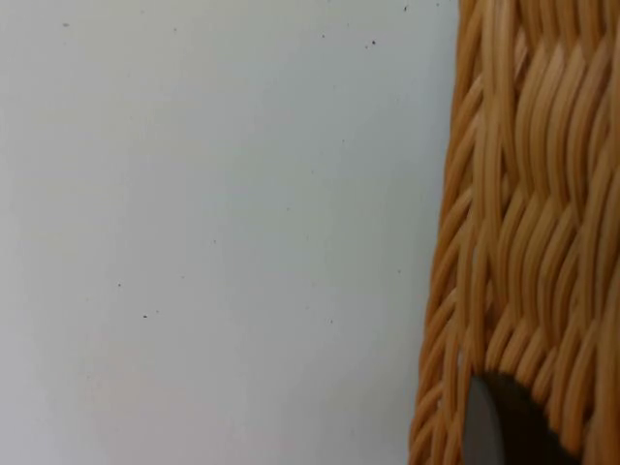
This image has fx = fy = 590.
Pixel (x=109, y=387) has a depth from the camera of 0.21 metres.
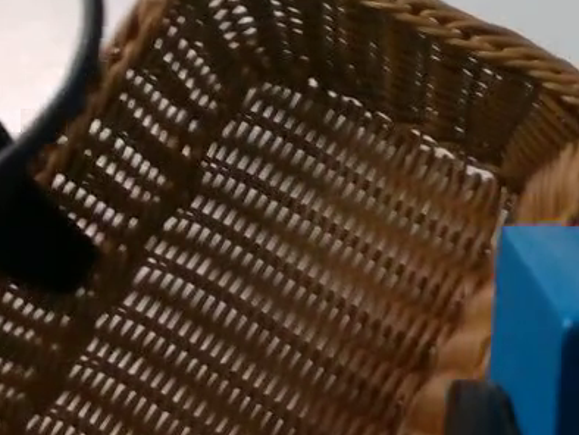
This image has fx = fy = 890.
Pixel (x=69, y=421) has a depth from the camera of 0.44 metres.
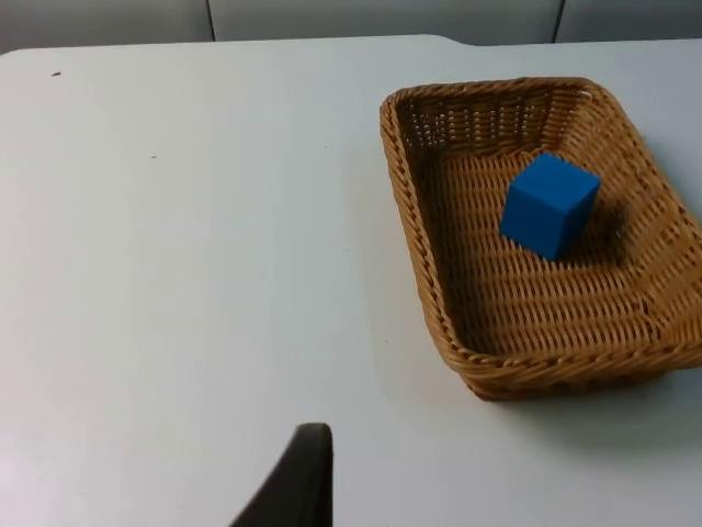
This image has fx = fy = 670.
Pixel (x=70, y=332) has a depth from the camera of 0.49 metres.
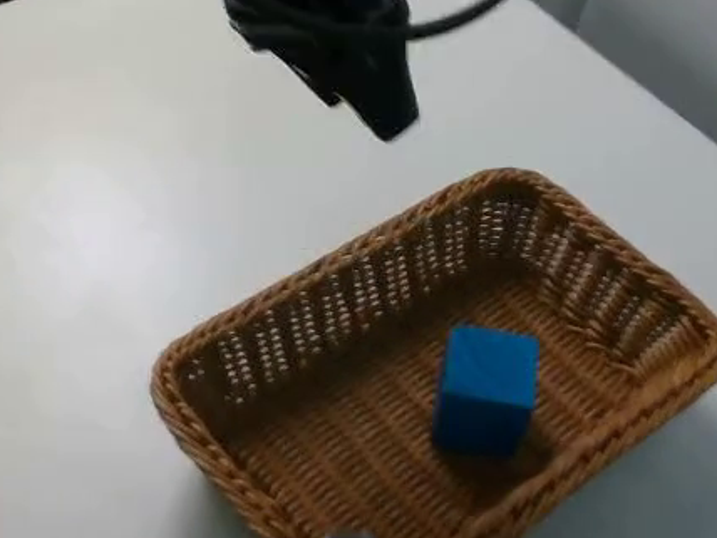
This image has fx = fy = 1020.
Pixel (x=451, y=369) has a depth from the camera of 0.56 metres.
